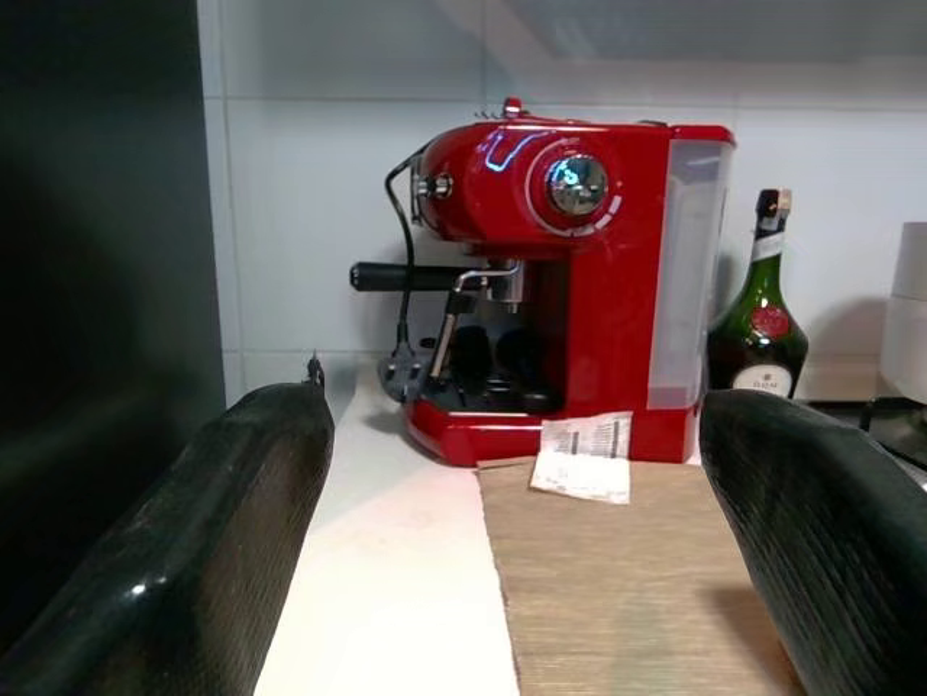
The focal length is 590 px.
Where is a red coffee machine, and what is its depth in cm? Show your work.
Pixel: (565, 277)
Endpoints: (355, 264), (709, 312)
Apparent span = √((709 - 355)² + (312 - 264)²) = 357 px
Actual span ≈ 31.6 cm
Distance = focal length × actual span / apparent span = 590 × 31.6 / 357 = 52.2 cm
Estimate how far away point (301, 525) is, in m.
0.089
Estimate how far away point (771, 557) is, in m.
0.079
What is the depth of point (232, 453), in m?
0.069
